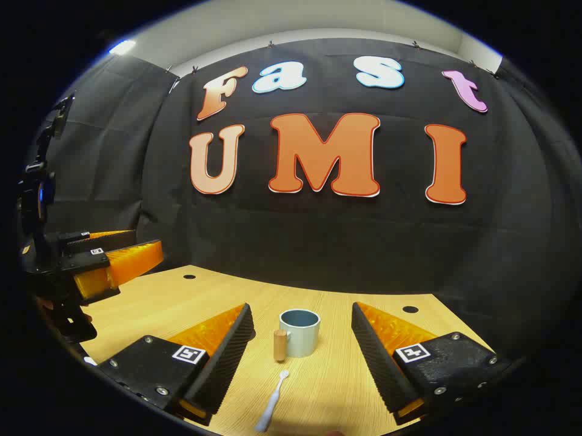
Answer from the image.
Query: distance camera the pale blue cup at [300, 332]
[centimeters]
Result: 30.2 centimeters
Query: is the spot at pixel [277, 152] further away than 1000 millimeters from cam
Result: Nope
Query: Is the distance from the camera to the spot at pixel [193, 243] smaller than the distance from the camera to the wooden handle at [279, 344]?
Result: Nope
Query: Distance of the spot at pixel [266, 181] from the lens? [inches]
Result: 29.7 inches
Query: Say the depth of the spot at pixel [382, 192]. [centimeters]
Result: 61.7 centimeters
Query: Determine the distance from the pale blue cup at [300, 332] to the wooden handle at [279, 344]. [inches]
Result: 1.8 inches
